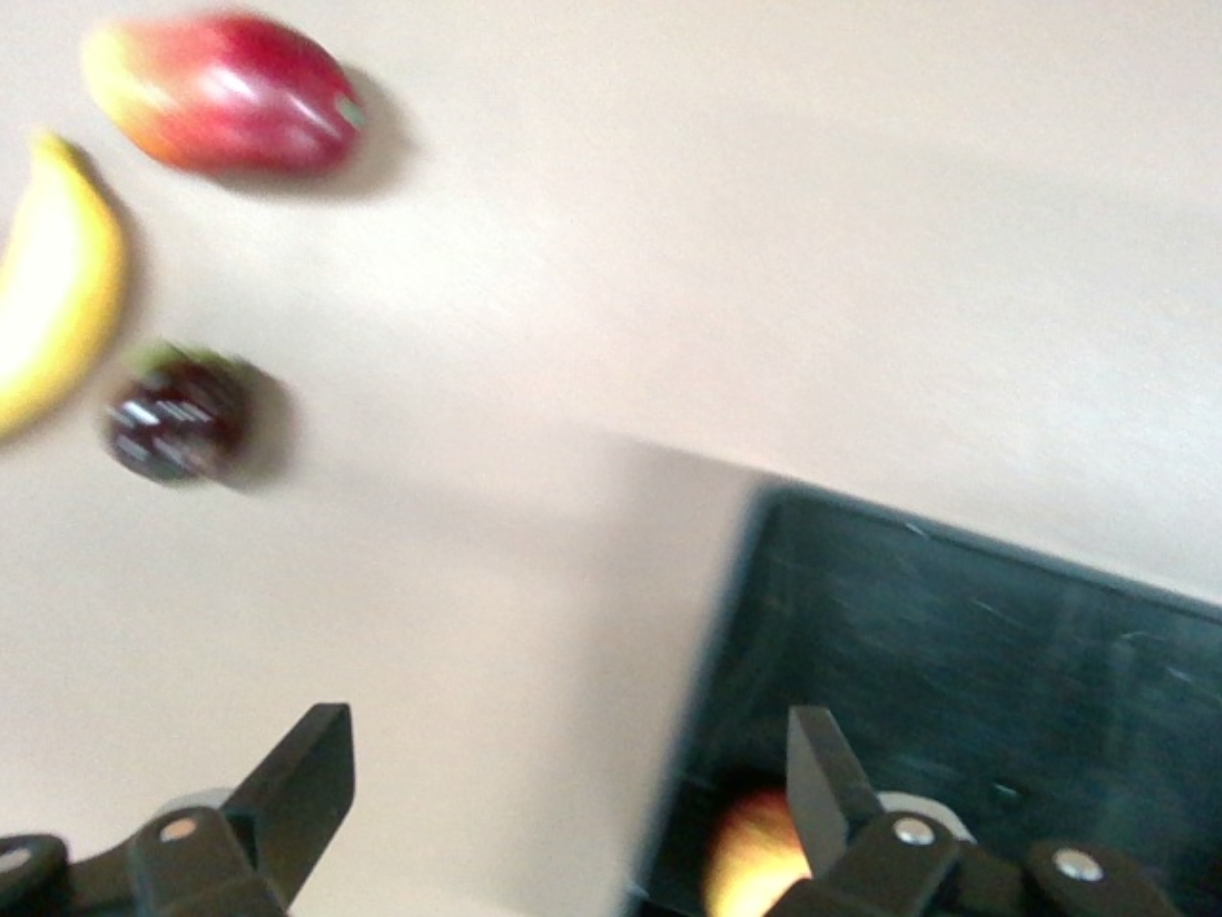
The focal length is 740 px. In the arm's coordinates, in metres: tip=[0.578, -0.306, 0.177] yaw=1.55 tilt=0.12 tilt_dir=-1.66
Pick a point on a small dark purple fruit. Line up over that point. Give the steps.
Small dark purple fruit: at (180, 419)
Spot straight below the gripper: (644, 568)
Error right in the image: about -0.198 m
Error up in the image: about 0.073 m
Image right, in the arm's axes = (cos(yaw), sin(yaw)) = (cos(1.55), sin(1.55)) = (0.021, 1.000)
Image up, in the arm's axes = (-sin(yaw), cos(yaw)) = (-1.000, 0.021)
Move = error right * image right + error up * image up = -0.198 * (0.021, 1.000) + 0.073 * (-1.000, 0.021) = (-0.077, -0.196) m
New position = tip + move = (0.578, -0.306) + (-0.077, -0.196) = (0.501, -0.502) m
Distance to move = sqrt((-0.077)^2 + (-0.196)^2) = 0.211 m
Lined up to begin with (within 0.02 m)? 0.211 >= 0.02, so no
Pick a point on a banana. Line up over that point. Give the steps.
Banana: at (65, 258)
Spot straight below the gripper: (644, 568)
Error right in the image: about -0.267 m
Error up in the image: about 0.149 m
Image right, in the arm's axes = (cos(yaw), sin(yaw)) = (cos(1.55), sin(1.55)) = (0.021, 1.000)
Image up, in the arm's axes = (-sin(yaw), cos(yaw)) = (-1.000, 0.021)
Move = error right * image right + error up * image up = -0.267 * (0.021, 1.000) + 0.149 * (-1.000, 0.021) = (-0.155, -0.264) m
New position = tip + move = (0.578, -0.306) + (-0.155, -0.264) = (0.423, -0.570) m
Distance to move = sqrt((-0.155)^2 + (-0.264)^2) = 0.306 m
Lined up to begin with (within 0.02 m)? 0.306 >= 0.02, so no
